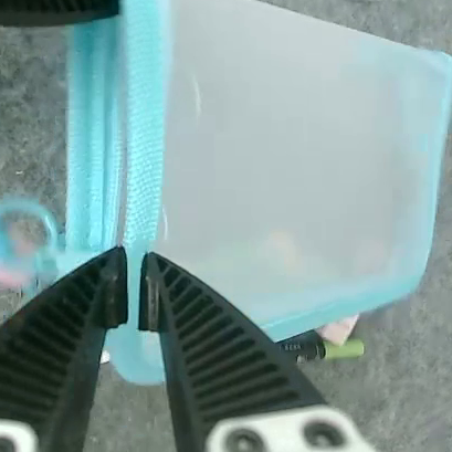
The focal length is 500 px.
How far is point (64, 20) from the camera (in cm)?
14.4
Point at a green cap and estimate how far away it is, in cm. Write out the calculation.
Position in the image: (353, 349)
Endpoints: (325, 349), (364, 347)
Apparent size = √((364 - 325)² + (349 - 347)²) = 39 px
True size ≈ 2.4 cm
Distance = focal length × true size / apparent size = 500 × 2.4 / 39 = 30.8 cm
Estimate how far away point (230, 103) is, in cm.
20.0
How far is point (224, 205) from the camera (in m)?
0.209
